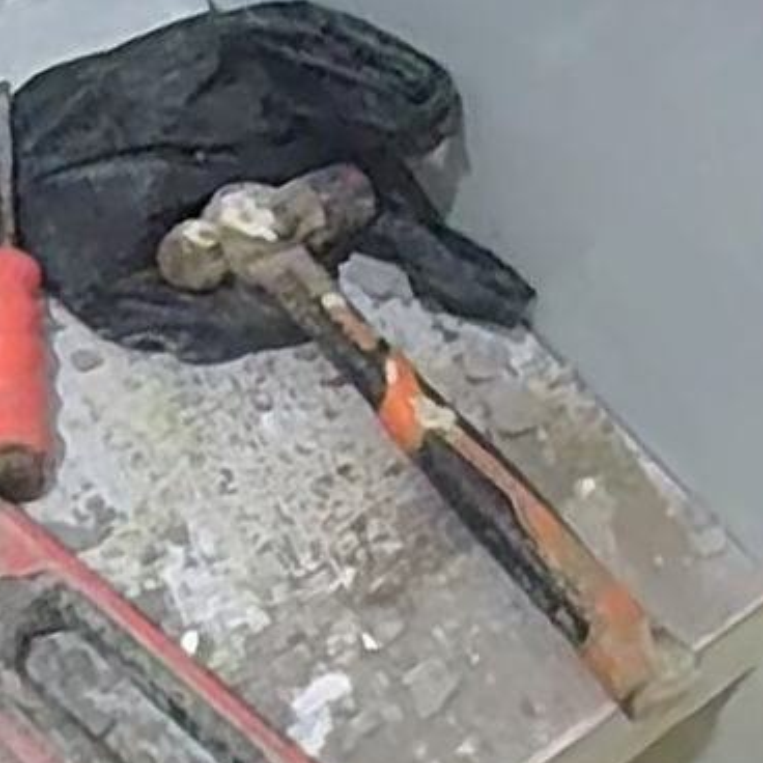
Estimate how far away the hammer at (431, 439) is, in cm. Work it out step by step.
Edges: (201, 208), (693, 676)
Actual span across the line of sight: about 25.0 cm
Span in pixels = sqrt((693 - 201)^2 + (676 - 208)^2) = 679 px
Focal length: about 1510 px
Distance from the camera = focal length * actual span / span in pixels = 1510 * 25.0 / 679 = 55.6 cm
